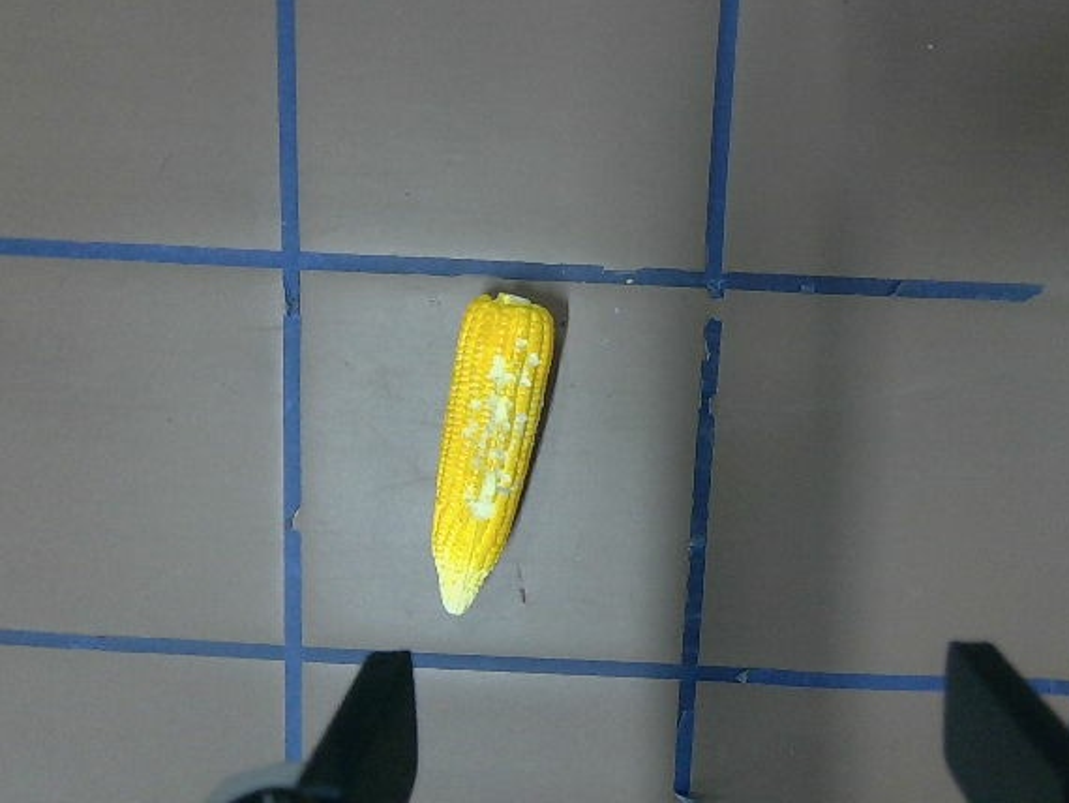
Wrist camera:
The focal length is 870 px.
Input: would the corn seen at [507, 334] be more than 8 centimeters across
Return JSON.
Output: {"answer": false}
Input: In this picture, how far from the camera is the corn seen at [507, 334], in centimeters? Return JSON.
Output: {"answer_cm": 45.3}
